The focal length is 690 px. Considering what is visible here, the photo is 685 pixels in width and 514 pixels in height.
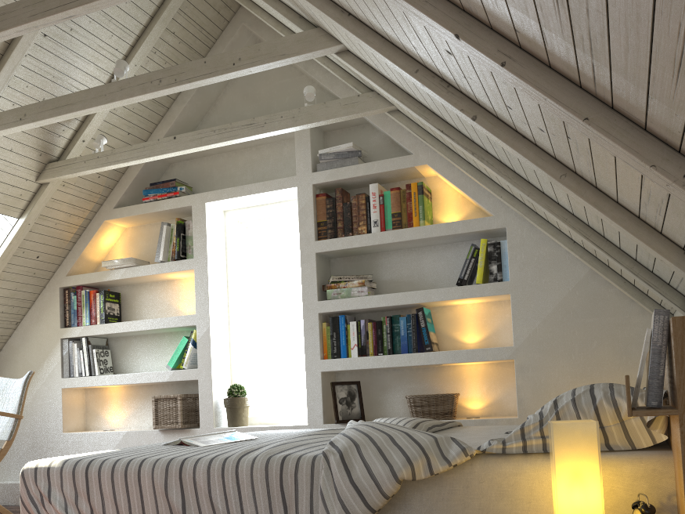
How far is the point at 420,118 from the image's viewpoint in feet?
8.45

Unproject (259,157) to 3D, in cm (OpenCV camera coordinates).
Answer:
(-50, -59, 431)

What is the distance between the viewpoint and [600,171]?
4.97 feet

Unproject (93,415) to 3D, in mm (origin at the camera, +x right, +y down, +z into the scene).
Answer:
(-1652, 1046, 4487)

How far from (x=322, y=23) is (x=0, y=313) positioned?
3023mm

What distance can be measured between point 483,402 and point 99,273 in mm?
2506

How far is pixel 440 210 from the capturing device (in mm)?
3805

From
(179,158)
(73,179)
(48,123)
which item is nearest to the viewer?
(48,123)

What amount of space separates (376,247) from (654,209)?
2.36 metres

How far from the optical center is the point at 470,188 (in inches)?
140

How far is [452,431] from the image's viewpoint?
8.34ft

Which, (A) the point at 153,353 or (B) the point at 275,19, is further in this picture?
(A) the point at 153,353

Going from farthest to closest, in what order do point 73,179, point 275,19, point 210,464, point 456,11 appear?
point 73,179 → point 275,19 → point 210,464 → point 456,11

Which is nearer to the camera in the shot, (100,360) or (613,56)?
(613,56)

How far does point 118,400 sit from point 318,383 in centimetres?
154

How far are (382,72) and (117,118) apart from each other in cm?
211

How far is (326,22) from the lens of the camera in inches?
98.1

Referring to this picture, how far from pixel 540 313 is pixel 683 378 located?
215 cm

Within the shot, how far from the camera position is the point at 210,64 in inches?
113

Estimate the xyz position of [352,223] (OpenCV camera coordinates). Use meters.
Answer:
(0.06, -0.18, 3.82)

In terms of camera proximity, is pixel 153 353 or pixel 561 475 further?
pixel 153 353

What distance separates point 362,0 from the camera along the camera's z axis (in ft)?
5.74

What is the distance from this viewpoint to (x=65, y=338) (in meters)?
4.46
